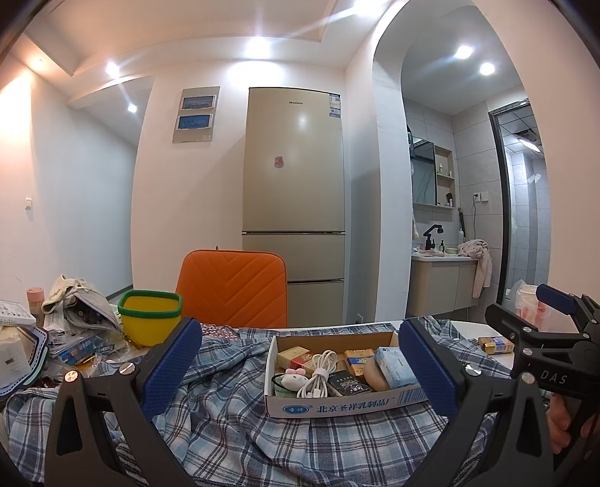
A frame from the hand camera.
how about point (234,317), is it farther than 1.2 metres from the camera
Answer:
no
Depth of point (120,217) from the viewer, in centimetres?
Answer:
271.8 centimetres
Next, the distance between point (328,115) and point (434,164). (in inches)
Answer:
49.2 inches
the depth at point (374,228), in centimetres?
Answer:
140.6 centimetres
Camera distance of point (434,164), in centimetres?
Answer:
180.4 centimetres
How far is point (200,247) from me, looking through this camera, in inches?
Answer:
60.9 inches
